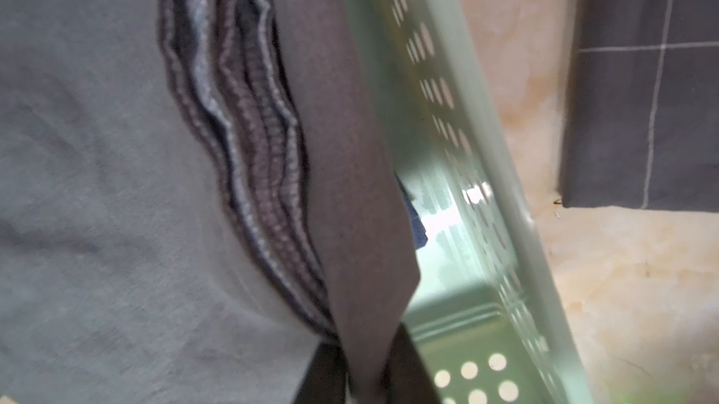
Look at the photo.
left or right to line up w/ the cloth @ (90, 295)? To reach the cloth @ (90, 295), the hand has to go left.
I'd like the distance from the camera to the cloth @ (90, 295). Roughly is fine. In this image, the depth of the cloth @ (90, 295) is roughly 5 in.
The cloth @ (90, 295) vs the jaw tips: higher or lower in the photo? In the photo, the cloth @ (90, 295) appears higher than the jaw tips.
